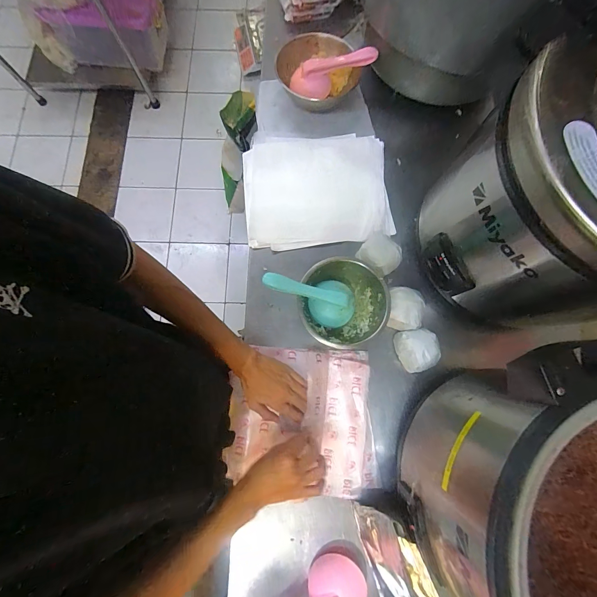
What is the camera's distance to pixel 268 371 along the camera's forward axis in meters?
0.54

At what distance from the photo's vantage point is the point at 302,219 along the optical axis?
2.302ft

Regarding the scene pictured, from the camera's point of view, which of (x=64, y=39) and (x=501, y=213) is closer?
(x=501, y=213)

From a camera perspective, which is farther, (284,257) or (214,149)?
(214,149)

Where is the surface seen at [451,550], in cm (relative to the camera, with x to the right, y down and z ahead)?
(21.5, 35.3, 45.8)

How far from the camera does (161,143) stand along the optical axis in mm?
1692

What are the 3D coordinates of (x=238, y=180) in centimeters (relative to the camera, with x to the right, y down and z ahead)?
(-28.2, -55.7, 145.7)

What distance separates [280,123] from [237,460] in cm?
74.0

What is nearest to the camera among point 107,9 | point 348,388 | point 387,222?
point 348,388

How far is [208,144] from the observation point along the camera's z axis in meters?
1.69

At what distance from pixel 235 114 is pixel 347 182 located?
0.71 metres

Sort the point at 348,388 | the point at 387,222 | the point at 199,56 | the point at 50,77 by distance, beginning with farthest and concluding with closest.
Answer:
the point at 199,56 → the point at 50,77 → the point at 387,222 → the point at 348,388

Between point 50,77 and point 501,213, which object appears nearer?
point 501,213

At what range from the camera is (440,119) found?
2.458 feet

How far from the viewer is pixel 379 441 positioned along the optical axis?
2.057 ft

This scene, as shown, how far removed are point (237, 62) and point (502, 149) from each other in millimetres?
2013

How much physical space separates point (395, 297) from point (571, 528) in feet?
1.39

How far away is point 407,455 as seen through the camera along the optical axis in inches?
22.71

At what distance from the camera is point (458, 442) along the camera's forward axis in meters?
0.42

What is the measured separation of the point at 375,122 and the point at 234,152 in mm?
850

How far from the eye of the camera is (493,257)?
0.52m

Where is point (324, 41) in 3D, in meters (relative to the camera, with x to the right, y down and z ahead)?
(0.061, -0.608, 0.719)

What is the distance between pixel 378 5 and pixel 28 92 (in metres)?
1.93
